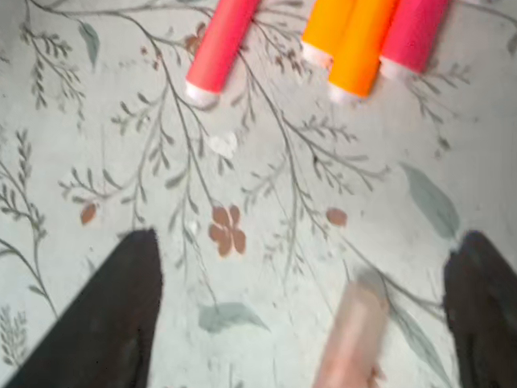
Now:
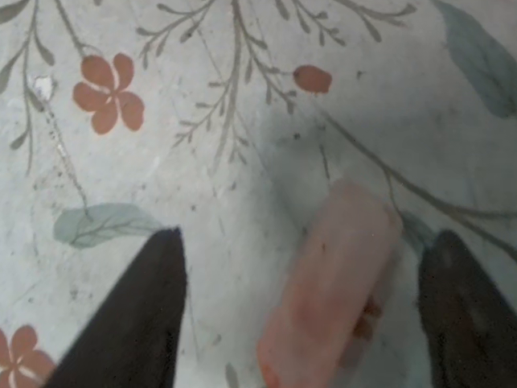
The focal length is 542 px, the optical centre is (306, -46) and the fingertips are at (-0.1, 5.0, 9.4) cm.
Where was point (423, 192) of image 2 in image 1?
[404, 290]
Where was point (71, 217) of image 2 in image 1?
[208, 312]
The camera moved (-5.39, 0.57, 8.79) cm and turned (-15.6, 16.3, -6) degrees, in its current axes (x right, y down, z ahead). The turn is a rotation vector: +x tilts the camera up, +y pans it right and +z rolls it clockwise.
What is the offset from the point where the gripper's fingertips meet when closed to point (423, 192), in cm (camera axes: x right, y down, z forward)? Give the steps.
Same point in image 1: (404, 290)
Lens distortion: small
With the camera's turn undone = (404, 290) rotated by (15.6, -16.3, 6) degrees = (221, 110)
Parallax in x = 221 − 423 = -202 px
Pixels from centre = 221 − 306 = -85 px
Depth = (focal length × move right − pixels from centre × move ahead) / parallax = (542 × (-5.39) − (-85) × 8.79) / (-202) = (-2921.38 − (-747.15)) / (-202) = -2174.23 / (-202) = 10.8 cm
Right of the camera ≈ 2.3 cm
Down from the camera ≈ 4.4 cm
From the fingertips = (right, down, depth) − fingertips = (2.3, 4.4, 10.8) − (-0.1, 5.0, 9.4) = (2.4, -0.6, 1.4) cm
If I closed now, would that point be between the fingertips? maybe
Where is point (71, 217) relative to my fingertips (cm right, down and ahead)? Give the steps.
Same point in image 1: (208, 312)
Lens distortion: small, but non-square pixels can throw off triangulation
Depth ≈ 12.6 cm
Right of the camera ≈ -5.4 cm
Down from the camera ≈ 5.7 cm
From the fingertips = (right, down, depth) − fingertips = (-5.4, 5.7, 12.6) − (-0.1, 5.0, 9.4) = (-5.3, 0.7, 3.2) cm
If I closed now, would that point be between the fingertips? no
